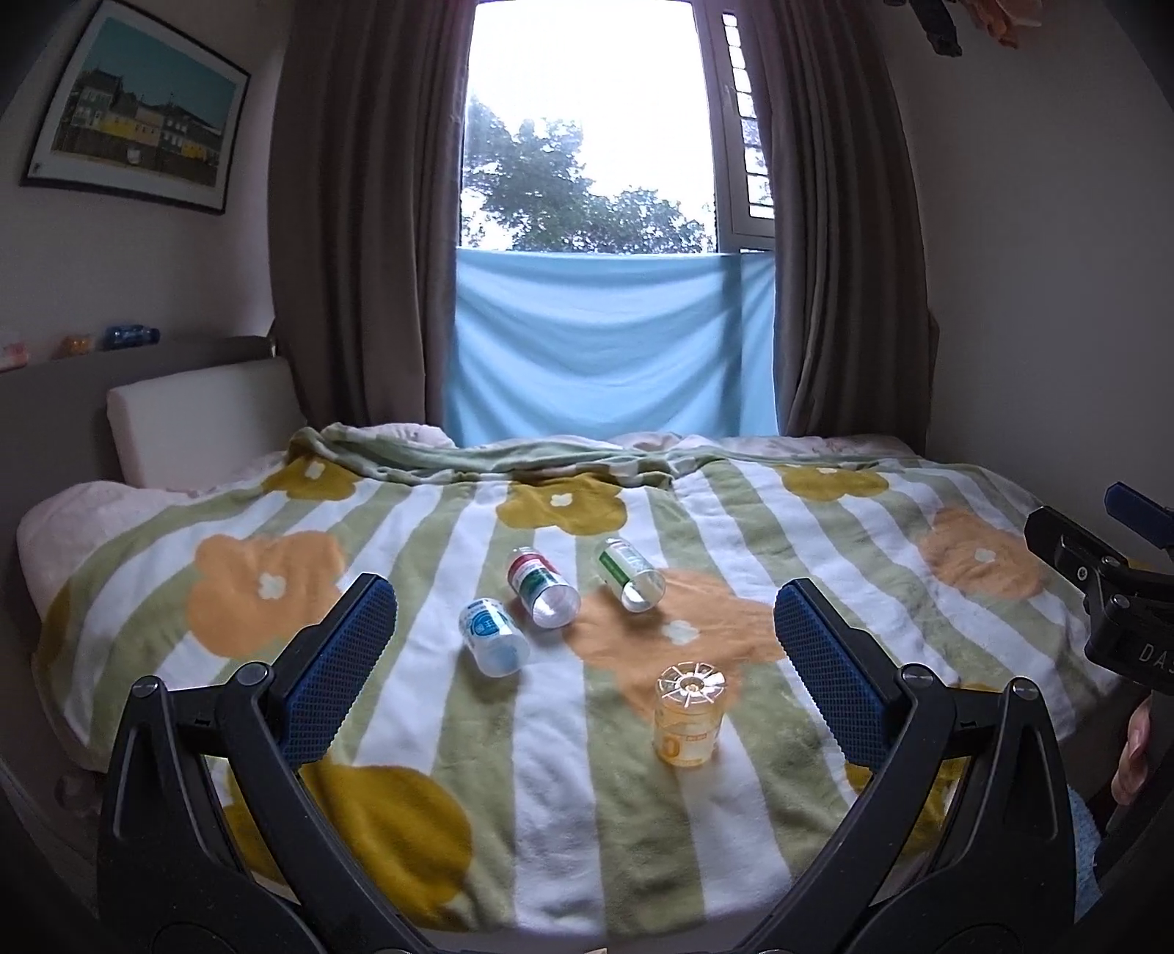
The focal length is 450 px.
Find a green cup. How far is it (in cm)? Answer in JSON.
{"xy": [629, 573], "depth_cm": 54.6}
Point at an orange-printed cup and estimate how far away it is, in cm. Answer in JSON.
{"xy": [688, 716], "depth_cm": 30.3}
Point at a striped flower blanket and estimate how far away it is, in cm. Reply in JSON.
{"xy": [470, 573], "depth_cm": 63.3}
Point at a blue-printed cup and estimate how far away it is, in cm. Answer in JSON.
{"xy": [494, 635], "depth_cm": 42.5}
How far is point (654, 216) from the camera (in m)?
1.341
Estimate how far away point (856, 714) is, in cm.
6.4
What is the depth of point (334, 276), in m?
1.117
